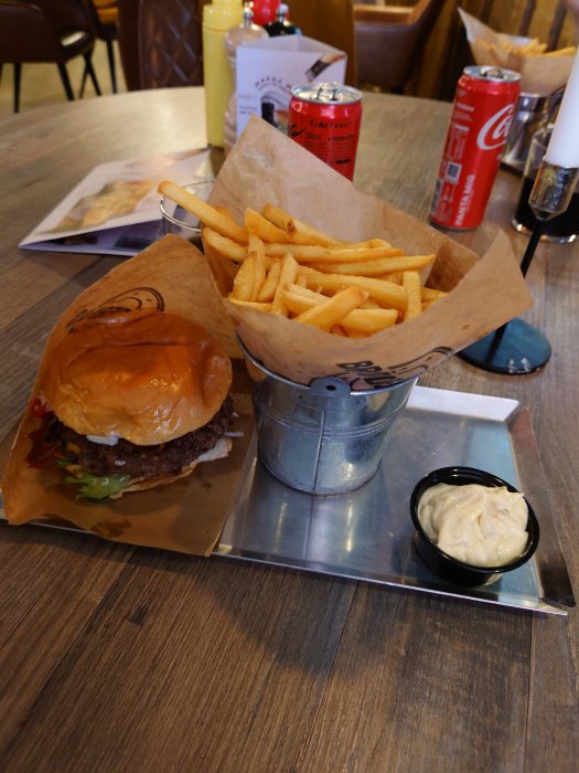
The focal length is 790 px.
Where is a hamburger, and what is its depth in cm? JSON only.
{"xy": [131, 403], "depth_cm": 41.3}
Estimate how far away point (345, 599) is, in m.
0.377
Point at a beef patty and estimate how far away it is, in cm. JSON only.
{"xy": [139, 453], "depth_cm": 42.6}
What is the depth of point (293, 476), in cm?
42.6
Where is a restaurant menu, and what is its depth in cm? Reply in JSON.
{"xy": [116, 205], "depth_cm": 63.1}
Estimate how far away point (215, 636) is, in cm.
35.9
